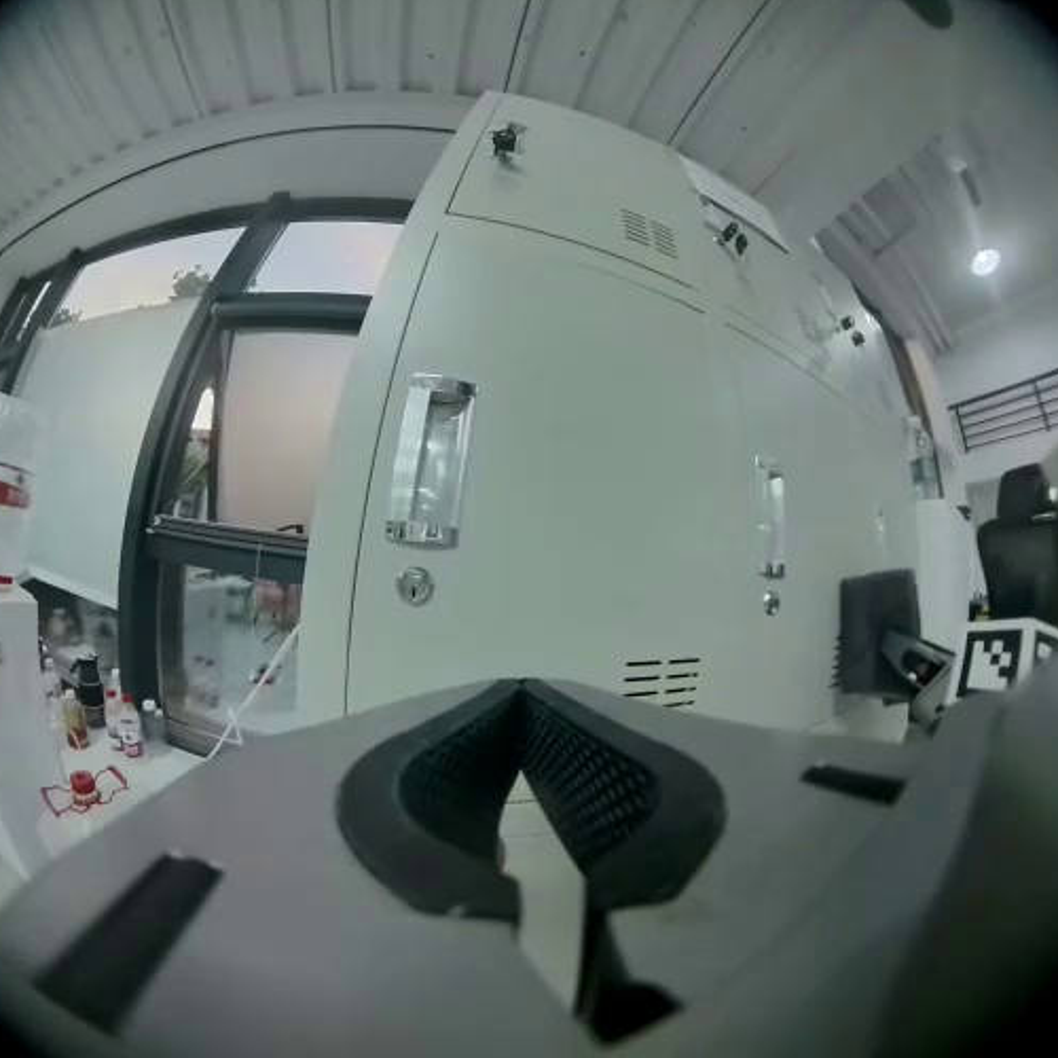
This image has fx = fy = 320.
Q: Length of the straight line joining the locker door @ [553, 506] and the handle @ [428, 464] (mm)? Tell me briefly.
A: approx 82 millimeters
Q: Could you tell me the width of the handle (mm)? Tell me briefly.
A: Around 41 millimeters, I'd say.
